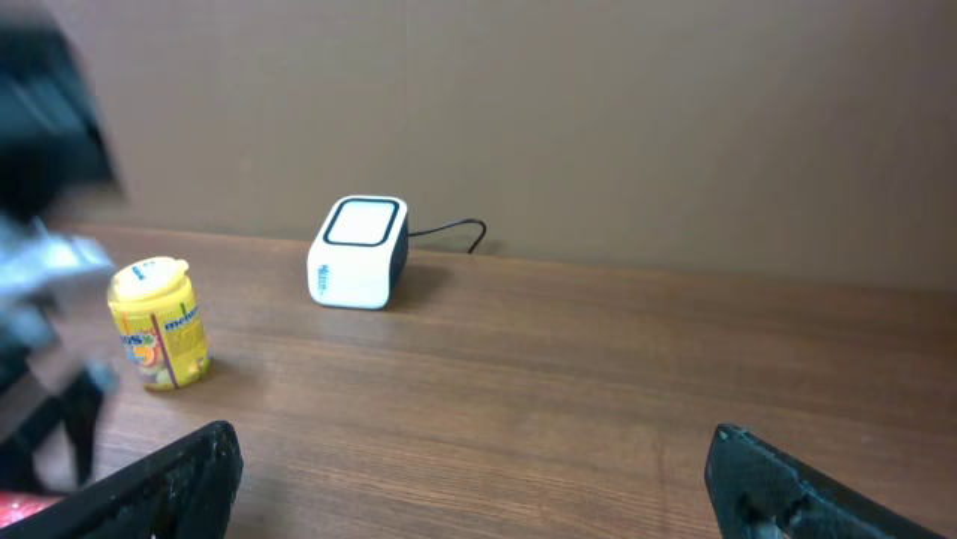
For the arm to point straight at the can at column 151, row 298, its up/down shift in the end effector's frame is 4.0 inches down.
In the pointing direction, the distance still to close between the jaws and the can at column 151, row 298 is 9.7 inches.
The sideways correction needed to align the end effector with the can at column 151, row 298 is 9.6 inches left.
